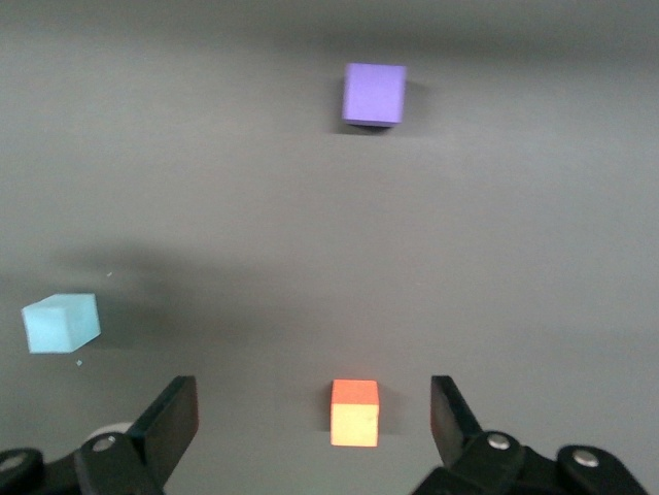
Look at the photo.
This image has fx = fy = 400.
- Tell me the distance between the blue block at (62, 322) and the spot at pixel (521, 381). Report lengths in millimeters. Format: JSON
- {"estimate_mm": 633}
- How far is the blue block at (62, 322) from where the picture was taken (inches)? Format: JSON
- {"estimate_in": 20.3}
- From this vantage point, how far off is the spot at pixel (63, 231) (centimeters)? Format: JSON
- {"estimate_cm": 55.2}
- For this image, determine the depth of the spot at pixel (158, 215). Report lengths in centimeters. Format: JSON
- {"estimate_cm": 54.0}
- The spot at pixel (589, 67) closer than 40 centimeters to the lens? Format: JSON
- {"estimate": false}
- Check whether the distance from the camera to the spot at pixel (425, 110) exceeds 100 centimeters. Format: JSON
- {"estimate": false}
